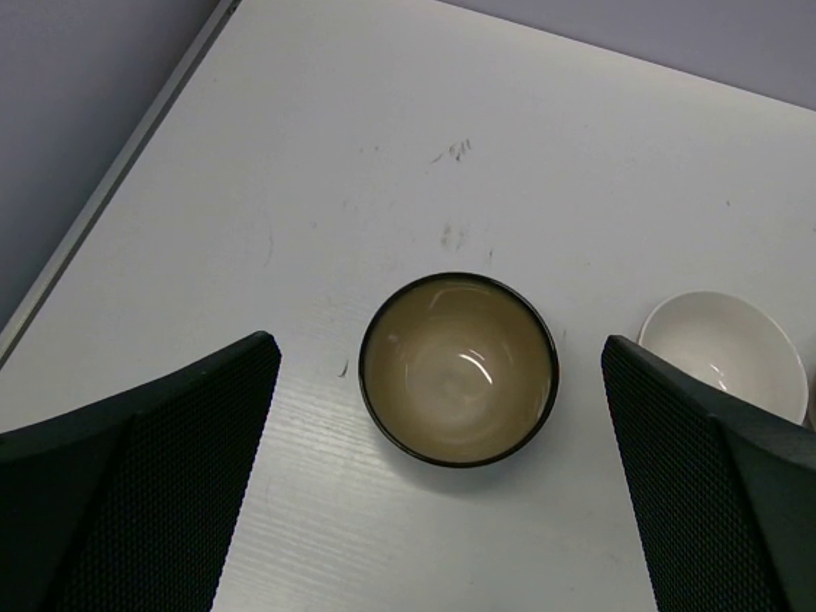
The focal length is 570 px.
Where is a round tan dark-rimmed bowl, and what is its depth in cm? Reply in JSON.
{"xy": [457, 369], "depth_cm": 39.8}
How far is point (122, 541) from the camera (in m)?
0.083
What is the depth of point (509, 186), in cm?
48.8
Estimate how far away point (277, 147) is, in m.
0.481
